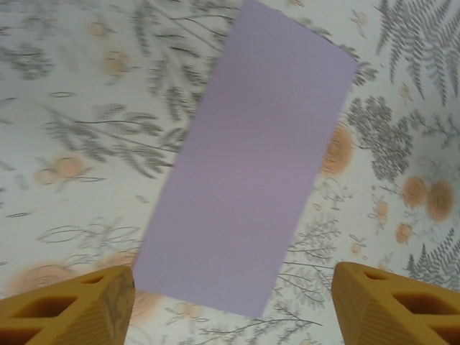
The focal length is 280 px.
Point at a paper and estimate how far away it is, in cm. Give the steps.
Pixel: (248, 159)
Endpoints: (193, 302), (300, 25)
Size in pixels = sqrt((300 - 193)^2 + (302 - 25)^2) = 297 px
Actual size: about 20.4 cm
Distance from the camera = focal length * actual size / size in pixels = 280 * 20.4 / 297 = 19.2 cm
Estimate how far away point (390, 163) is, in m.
0.245
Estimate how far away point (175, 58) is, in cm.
16.9
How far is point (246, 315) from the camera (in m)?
0.202
